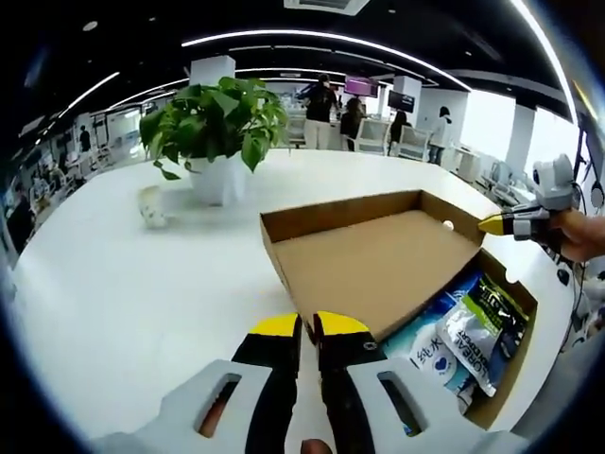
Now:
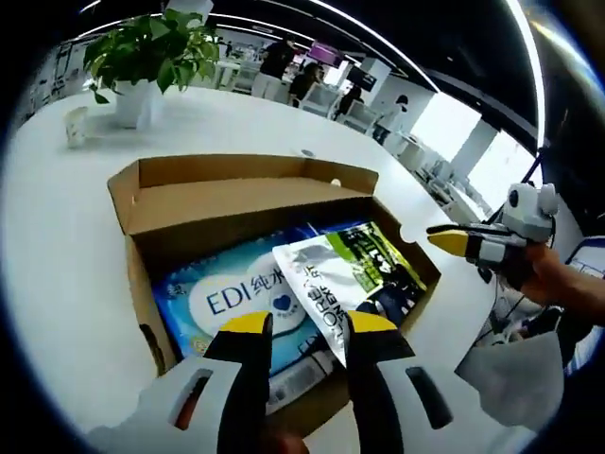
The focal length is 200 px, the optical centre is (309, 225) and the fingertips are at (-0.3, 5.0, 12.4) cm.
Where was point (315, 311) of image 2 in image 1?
[468, 363]
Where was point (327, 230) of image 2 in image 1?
[460, 294]
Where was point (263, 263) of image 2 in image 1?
[423, 337]
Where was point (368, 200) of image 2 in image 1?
[479, 253]
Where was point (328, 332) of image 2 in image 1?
[478, 376]
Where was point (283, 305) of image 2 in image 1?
[442, 366]
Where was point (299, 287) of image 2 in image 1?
[456, 349]
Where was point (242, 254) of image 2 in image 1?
[406, 333]
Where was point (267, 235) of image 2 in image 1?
[421, 312]
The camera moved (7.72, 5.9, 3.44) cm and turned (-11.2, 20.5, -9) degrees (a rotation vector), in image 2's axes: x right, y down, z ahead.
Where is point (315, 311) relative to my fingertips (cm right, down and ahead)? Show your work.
Match in image 1: (468, 363)
Lens distortion: too large to triangulate
Depth by eye ≈ 14.1 cm
Right of the camera ≈ 0.4 cm
Down from the camera ≈ 6.5 cm
From the fingertips = (right, down, depth) − fingertips = (0.4, 6.5, 14.1) − (-0.3, 5.0, 12.4) = (0.7, 1.5, 1.7) cm
Is that point where the fingertips would close? no
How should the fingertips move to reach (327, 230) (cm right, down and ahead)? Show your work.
Match in image 1: (460, 294)
Lens distortion: too large to triangulate
Depth by eye ≈ 21.9 cm
Right of the camera = (x − centre x) × depth ÷ focal length = (327 − 309) × 21.9 ÷ 200 = 2.0 cm
Down from the camera = (y − centre y) × depth ÷ focal length = (230 − 225) × 21.9 ÷ 200 = 0.5 cm
From the fingertips = (right, down, depth) − fingertips = (2.0, 0.5, 21.9) − (-0.3, 5.0, 12.4) = (2.3, -4.5, 9.5) cm
Is that point where the fingertips would close? no
